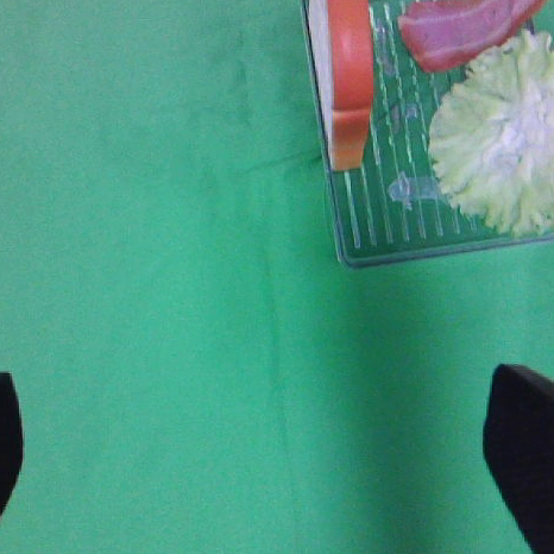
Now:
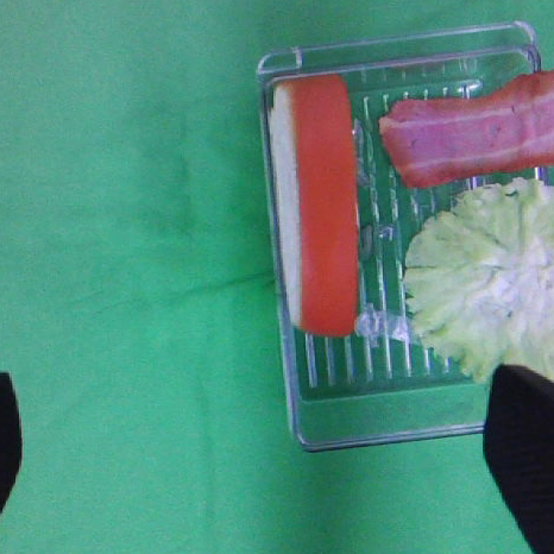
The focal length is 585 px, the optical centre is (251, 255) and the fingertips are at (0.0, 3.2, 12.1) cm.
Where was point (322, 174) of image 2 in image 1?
out of view
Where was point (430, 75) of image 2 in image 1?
out of view
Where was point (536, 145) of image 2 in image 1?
[520, 6]
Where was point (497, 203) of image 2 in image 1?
[497, 64]
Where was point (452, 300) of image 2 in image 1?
[471, 160]
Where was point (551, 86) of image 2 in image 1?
out of view
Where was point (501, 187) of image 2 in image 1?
[498, 48]
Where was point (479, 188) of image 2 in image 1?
[482, 55]
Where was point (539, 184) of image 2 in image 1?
[527, 35]
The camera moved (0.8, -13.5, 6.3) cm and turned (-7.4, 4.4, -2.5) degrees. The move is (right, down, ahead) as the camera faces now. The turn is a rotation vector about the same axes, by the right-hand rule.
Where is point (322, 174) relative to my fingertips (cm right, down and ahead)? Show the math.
Match in image 1: out of view, so can't triangulate
Depth ~ 20.5 cm
Right of the camera = (x - centre x) * depth / focal length = (322 - 251) * 20.5 / 585 = 2.5 cm
Down from the camera = (y - centre y) * depth / focal length = (174 - 255) * 20.5 / 585 = -2.8 cm
From the fingertips = (right, down, depth) - fingertips = (2.5, -2.8, 20.5) - (0.0, 3.2, 12.1) = (2.5, -6.0, 8.4) cm
Between the fingers? no
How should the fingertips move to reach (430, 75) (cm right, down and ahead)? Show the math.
Match in image 1: out of view, so can't triangulate
Depth ~ 32.7 cm
Right of the camera = (x - centre x) * depth / focal length = (430 - 251) * 32.7 / 585 = 10.0 cm
Down from the camera = (y - centre y) * depth / focal length = (75 - 255) * 32.7 / 585 = -10.1 cm
From the fingertips = (right, down, depth) - fingertips = (10.0, -10.1, 32.7) - (0.0, 3.2, 12.1) = (10.0, -13.3, 20.6) cm
Between the fingers? no
